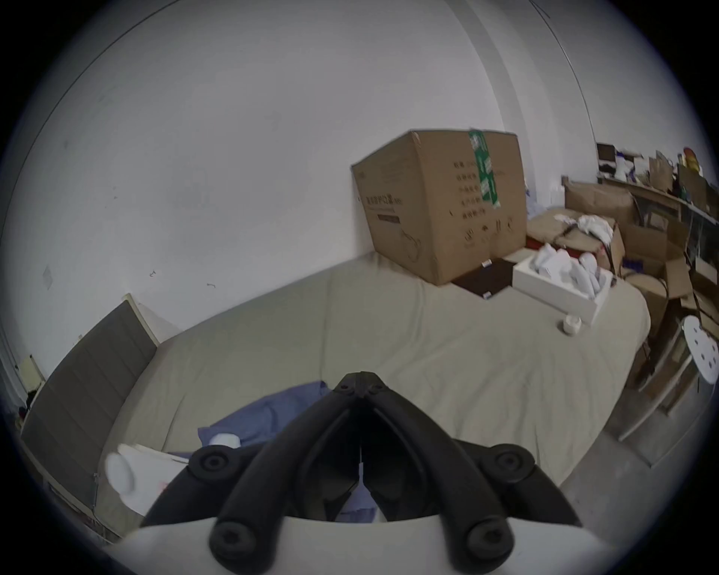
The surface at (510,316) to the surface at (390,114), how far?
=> Roughly 47.0 inches.
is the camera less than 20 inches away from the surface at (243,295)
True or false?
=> False.
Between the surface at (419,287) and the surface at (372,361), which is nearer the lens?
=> The surface at (372,361).
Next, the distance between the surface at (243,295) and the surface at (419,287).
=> Roughly 36.1 inches.
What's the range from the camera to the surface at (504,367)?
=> Roughly 13.1 inches.
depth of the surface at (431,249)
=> Roughly 25.3 inches.
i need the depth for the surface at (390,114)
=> Roughly 37.2 inches.
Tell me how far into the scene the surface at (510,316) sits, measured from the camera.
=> Roughly 17.6 inches.
